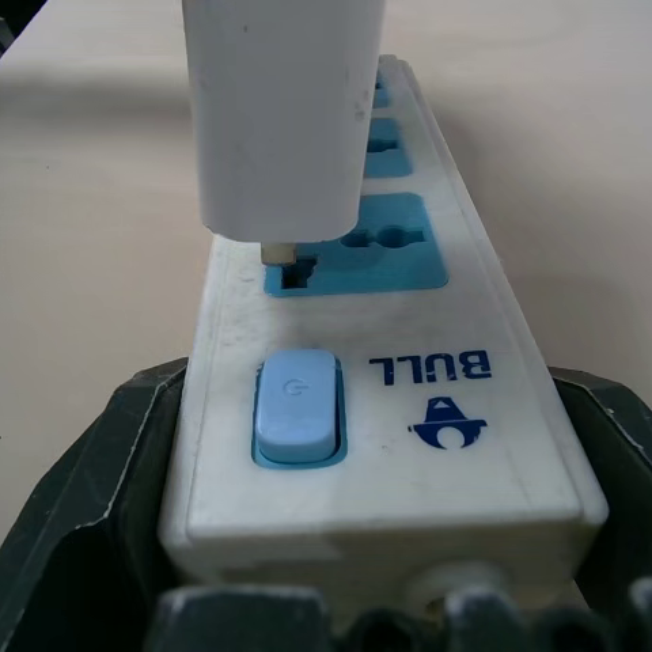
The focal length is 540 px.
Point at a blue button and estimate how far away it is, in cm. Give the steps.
Pixel: (294, 424)
Edge pixels: (257, 406), (336, 406)
Span in pixels = 336 - 257 = 79 px
Physical span ≈ 1.0 cm
Distance = focal length × physical span / span in pixels = 540 × 1.0 / 79 = 6.8 cm
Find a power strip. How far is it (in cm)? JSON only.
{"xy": [463, 482], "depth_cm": 6.4}
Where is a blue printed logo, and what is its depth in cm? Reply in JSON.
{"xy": [442, 413], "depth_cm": 7.1}
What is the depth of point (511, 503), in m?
0.06
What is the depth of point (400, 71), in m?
0.17
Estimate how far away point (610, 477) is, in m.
0.07
